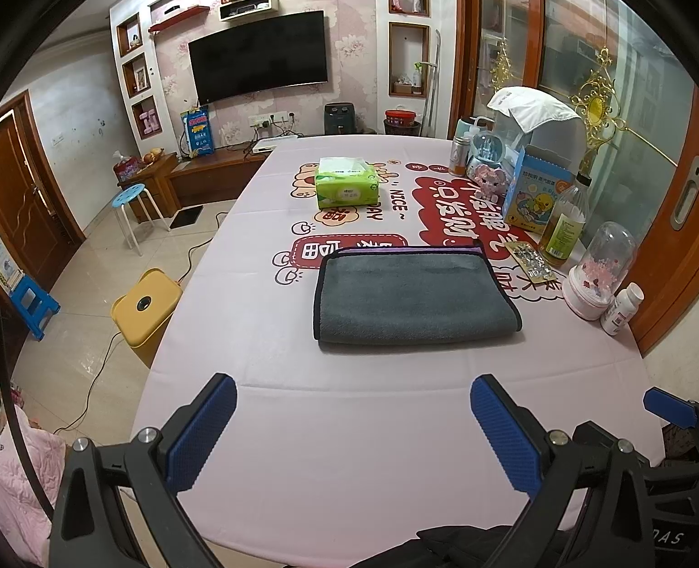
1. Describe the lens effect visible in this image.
Wide-angle, with curved distortion and dark corners
2. Which one is farther, camera-wise: the grey towel at (413,296) or the blue box at (536,194)?
the blue box
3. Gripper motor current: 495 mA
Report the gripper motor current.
The gripper motor current is 495 mA.
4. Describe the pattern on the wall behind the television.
The wall has a pale pink floral pattern.
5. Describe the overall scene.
A pale-covered table with red printed designs fills the middle of a home living area, holding a folded cloth, a green tissue pack and a cluster of bottles and containers. Behind it are a wall-mounted TV, a wooden cabinet and shelves, with stools and a yellow bin on the tiled floor to the left. Two blue-padded gripper jaws reach in from the bottom.
